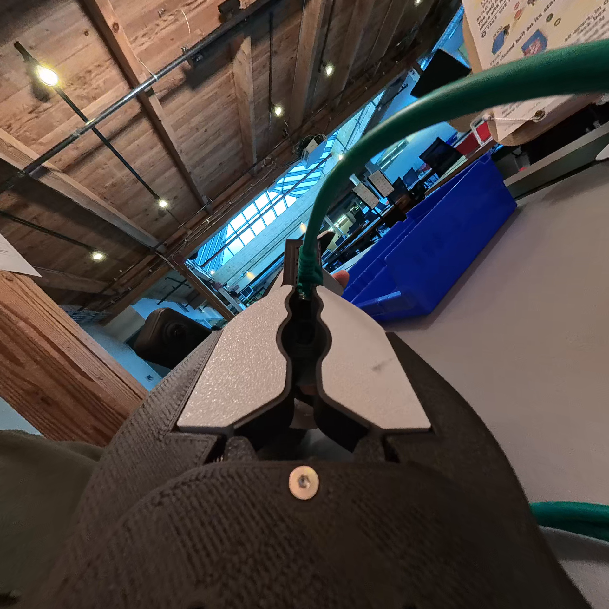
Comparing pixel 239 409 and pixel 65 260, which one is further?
pixel 65 260

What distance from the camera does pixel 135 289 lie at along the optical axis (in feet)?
16.329

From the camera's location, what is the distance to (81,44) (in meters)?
2.068

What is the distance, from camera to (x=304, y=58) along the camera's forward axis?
387.6 cm

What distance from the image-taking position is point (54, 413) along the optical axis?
66.3 cm

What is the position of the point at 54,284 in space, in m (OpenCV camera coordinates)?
(-3.494, -0.286, 3.574)

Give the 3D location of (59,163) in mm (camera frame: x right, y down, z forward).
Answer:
(-2537, -1454, 2642)

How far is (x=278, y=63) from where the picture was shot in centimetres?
378.7

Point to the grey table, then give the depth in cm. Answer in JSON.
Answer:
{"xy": [510, 329], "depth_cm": 22.3}

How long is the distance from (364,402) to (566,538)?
0.123 m

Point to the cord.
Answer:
(362, 145)

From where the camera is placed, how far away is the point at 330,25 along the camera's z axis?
12.991ft

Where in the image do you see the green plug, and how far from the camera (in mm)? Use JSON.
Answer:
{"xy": [308, 273], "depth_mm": 128}

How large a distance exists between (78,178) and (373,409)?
4.135 metres

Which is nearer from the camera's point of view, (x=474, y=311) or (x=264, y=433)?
(x=264, y=433)

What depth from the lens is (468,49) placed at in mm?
381

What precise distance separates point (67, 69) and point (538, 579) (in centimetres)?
350.9

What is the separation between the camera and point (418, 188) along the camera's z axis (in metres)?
4.839

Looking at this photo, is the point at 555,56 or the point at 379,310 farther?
the point at 379,310

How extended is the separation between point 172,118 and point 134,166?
784 millimetres
